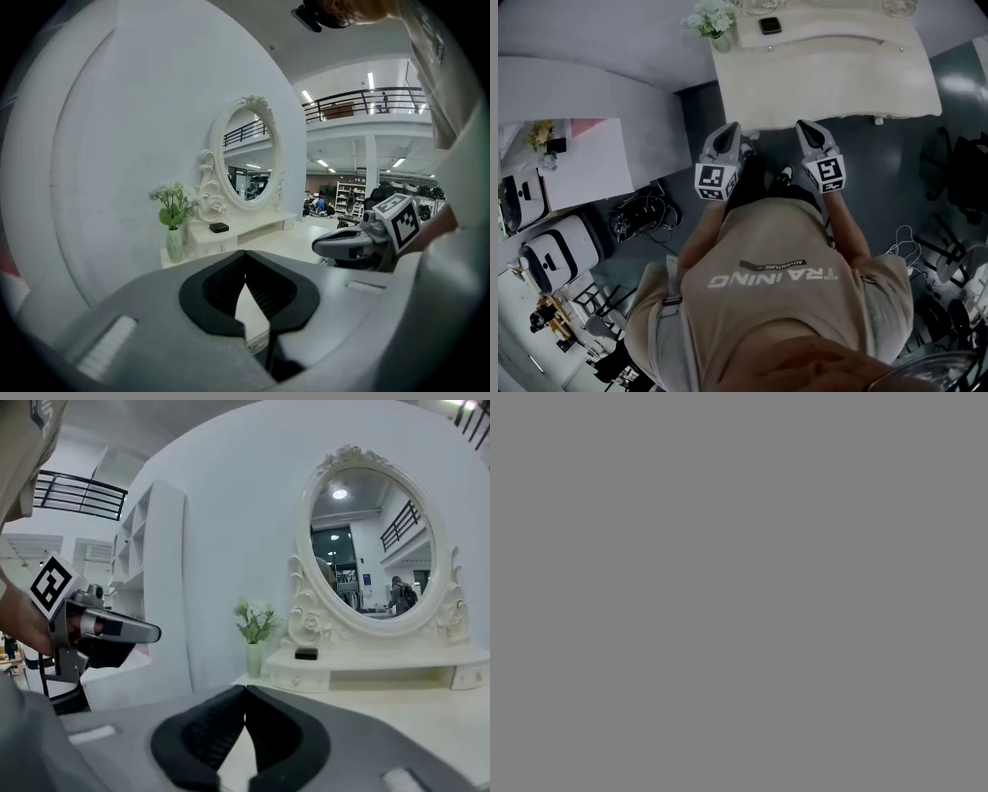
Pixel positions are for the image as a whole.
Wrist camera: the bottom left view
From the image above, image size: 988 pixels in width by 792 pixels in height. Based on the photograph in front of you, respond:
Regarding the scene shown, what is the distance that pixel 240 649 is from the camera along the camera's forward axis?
2.209 feet

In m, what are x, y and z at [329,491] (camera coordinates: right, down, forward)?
(0.331, -0.424, 0.476)

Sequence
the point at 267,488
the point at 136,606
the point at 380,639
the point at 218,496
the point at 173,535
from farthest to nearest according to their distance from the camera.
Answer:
the point at 136,606
the point at 173,535
the point at 218,496
the point at 267,488
the point at 380,639

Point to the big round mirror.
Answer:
(371,550)

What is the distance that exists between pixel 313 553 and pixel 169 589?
0.79 meters

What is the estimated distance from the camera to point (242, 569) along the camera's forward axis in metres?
0.68

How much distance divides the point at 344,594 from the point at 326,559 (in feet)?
0.44

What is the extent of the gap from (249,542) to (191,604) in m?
0.50

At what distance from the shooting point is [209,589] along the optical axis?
0.79 meters

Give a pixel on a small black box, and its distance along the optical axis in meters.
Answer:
(304,653), 0.391 meters

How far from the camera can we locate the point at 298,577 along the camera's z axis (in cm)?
49.3

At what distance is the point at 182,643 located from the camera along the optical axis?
0.86 meters

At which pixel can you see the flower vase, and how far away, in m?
(253, 659), 0.472 m

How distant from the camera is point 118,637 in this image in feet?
0.48

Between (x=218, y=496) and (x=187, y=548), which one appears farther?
(x=187, y=548)

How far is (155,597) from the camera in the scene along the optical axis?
29.55 inches

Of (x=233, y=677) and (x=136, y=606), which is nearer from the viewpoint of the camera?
(x=233, y=677)

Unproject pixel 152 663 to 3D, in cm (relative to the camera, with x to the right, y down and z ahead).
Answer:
(-51.3, 36.2, 67.3)

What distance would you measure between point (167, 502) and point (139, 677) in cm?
109.0

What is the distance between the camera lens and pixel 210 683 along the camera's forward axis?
772 millimetres
